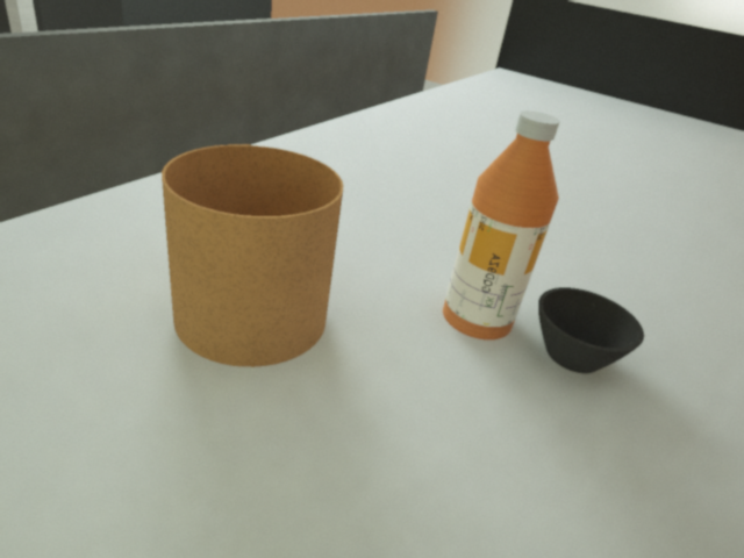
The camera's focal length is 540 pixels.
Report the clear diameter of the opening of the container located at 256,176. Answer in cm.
12
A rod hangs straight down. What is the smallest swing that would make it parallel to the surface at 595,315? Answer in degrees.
25
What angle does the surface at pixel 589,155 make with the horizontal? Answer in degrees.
0
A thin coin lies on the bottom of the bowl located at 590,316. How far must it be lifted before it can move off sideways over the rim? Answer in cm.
4
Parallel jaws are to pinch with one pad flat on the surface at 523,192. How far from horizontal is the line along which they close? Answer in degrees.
28
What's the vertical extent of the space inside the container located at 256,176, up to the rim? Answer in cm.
12
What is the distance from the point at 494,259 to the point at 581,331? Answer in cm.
13
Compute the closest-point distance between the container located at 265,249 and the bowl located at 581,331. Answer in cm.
17
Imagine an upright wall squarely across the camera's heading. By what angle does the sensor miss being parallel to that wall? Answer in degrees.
33
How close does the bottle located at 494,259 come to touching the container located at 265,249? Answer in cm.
11
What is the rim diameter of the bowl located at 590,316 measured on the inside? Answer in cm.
8
